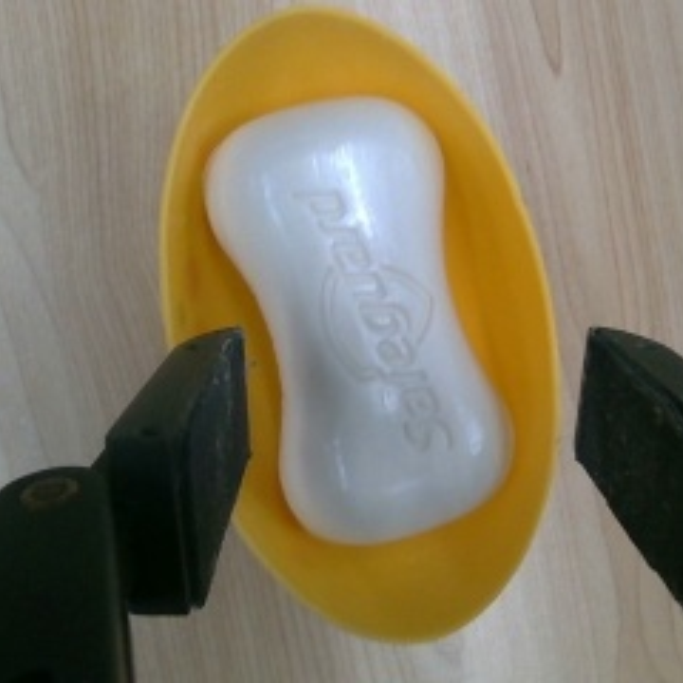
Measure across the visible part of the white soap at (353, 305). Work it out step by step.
Physical size: about 9.0 cm
Edges: (302, 106), (412, 533)
Apparent size = sqrt((412 - 302)^2 + (533 - 106)^2) = 441 px
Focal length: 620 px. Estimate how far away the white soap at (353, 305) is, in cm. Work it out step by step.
Distance = focal length * physical size / apparent size = 620 * 9.0 / 441 = 12.7 cm
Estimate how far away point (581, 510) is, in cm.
18.4
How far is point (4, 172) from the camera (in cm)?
16.9
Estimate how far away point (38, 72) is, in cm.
17.1
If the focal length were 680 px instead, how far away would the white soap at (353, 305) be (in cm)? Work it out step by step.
Distance = focal length * physical size / apparent size = 680 * 9.0 / 441 = 13.9 cm
